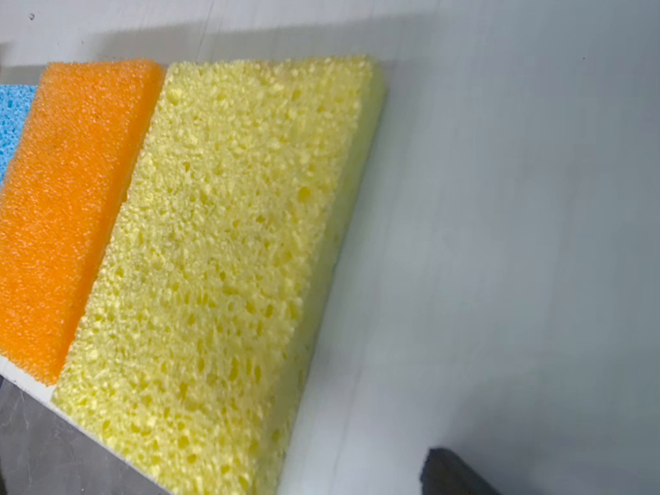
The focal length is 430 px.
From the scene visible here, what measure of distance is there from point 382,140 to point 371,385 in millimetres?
64

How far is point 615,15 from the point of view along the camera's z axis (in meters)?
0.12

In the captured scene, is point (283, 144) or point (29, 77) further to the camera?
point (29, 77)

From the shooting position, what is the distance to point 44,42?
205mm

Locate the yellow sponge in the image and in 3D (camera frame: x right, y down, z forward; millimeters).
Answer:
(210, 285), at (-35, 10, 122)

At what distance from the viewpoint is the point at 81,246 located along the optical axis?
0.14m

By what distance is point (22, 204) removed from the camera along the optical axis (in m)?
0.15

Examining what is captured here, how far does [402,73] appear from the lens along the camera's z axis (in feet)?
0.45

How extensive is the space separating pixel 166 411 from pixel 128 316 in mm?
30

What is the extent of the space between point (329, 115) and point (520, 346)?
6.9 centimetres

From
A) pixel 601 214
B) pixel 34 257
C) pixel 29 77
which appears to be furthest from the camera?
pixel 29 77

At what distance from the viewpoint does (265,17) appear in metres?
0.16

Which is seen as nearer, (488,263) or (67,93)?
(488,263)

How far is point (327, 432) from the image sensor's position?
12.0 centimetres

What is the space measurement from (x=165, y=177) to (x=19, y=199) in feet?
0.24

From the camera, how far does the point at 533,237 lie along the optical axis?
11.7cm

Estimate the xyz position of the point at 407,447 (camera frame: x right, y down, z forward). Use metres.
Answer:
(0.016, 0.044, 0.114)

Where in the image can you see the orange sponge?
[64, 211]

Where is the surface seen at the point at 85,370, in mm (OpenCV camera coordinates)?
(-79, 38, 127)
